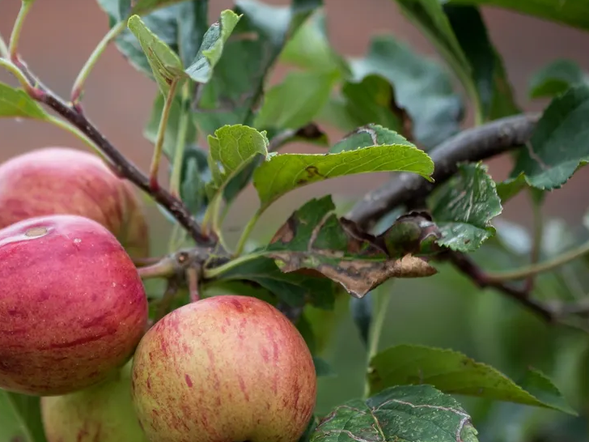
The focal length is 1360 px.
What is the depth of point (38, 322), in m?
0.45
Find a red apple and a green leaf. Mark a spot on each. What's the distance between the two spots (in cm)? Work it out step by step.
Red apple: at (47, 305), depth ≈ 44.9 cm
Green leaf: at (460, 377), depth ≈ 48.9 cm
Gap across the image ≈ 15.0 cm
Depth gap = 48.9 - 44.9 = 4.0 cm
Distance = √(gap across the image² + depth gap²) = √(15.0² + 4.0²) = 15.5 cm
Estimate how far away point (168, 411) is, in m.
0.45
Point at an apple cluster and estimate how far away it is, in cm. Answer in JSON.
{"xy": [105, 339], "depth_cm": 45.6}
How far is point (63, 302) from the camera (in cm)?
45.0
